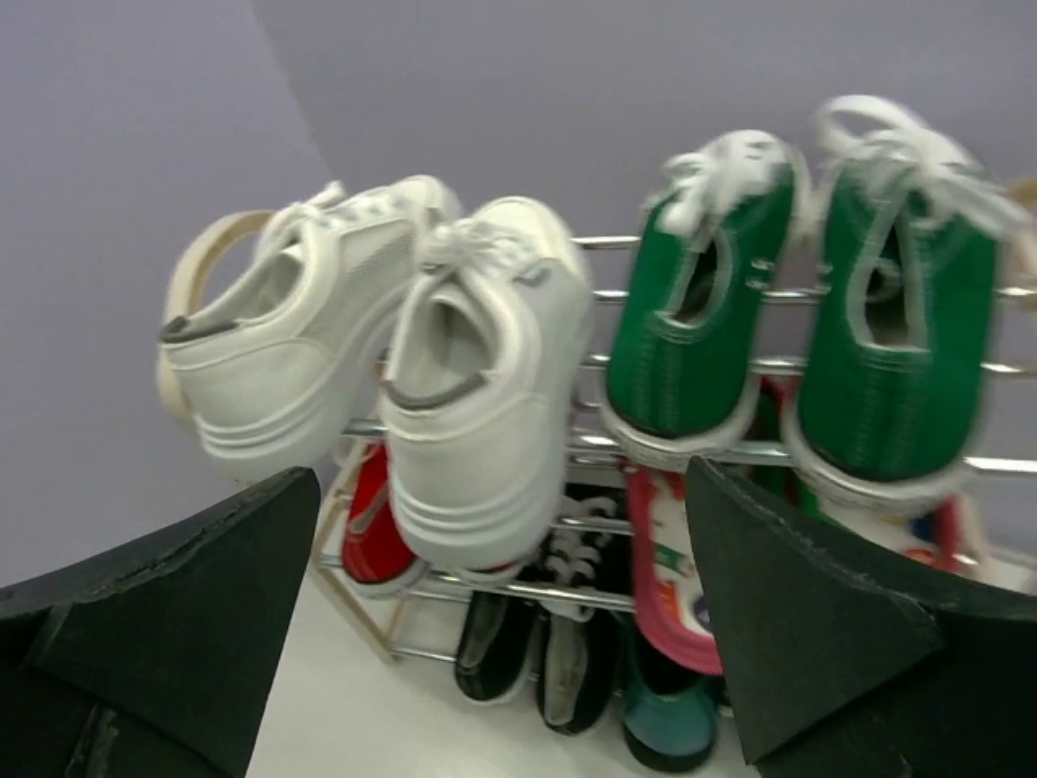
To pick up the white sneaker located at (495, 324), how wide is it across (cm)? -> Somewhere near 8.4 centimetres.
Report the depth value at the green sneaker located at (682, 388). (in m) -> The camera is 0.241 metres from the green sneaker located at (682, 388).
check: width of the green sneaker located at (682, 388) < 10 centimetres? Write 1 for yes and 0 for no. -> 1
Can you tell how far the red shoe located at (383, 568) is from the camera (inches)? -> It's about 16.2 inches away.
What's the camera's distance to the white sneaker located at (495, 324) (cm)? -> Looks like 27.2 centimetres.
